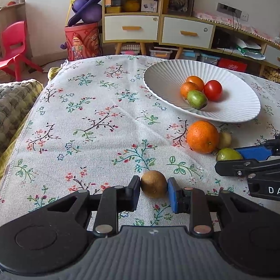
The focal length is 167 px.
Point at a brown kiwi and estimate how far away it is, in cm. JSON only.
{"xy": [154, 183], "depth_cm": 14.5}
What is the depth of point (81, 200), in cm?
8.2
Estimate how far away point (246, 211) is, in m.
0.07
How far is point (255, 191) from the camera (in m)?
0.11
